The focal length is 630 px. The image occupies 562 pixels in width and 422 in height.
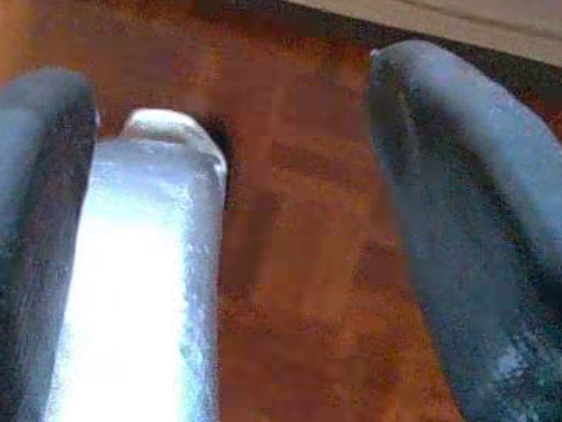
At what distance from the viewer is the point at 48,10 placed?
2.035 ft

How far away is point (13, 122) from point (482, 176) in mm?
52

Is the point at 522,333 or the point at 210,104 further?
the point at 210,104

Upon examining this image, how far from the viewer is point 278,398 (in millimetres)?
754

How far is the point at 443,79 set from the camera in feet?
0.258

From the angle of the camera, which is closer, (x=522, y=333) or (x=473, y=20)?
(x=522, y=333)

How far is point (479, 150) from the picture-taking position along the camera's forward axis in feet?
0.225

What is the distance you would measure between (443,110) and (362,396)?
73.8cm

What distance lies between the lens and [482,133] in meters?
0.069

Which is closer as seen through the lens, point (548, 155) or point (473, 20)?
point (548, 155)

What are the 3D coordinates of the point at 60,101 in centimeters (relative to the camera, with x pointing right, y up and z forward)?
(-2.9, 1.4, 7.7)

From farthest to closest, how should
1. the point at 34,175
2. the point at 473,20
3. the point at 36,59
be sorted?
the point at 36,59 > the point at 473,20 > the point at 34,175

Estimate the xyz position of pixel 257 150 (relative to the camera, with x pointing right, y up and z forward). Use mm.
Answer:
(-29, 67, 693)

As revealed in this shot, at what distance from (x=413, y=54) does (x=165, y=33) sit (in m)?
0.599

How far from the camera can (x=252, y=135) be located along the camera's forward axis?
688mm

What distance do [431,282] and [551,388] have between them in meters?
0.021

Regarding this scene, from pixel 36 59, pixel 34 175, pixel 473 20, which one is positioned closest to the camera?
pixel 34 175

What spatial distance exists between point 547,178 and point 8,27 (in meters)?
0.667

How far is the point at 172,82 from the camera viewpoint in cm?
65.4

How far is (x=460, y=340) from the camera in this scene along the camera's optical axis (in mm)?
74

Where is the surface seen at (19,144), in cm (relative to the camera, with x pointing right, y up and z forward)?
(-2.9, 0.7, 6.5)

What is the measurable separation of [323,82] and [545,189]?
64.3 centimetres

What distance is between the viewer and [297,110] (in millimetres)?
693
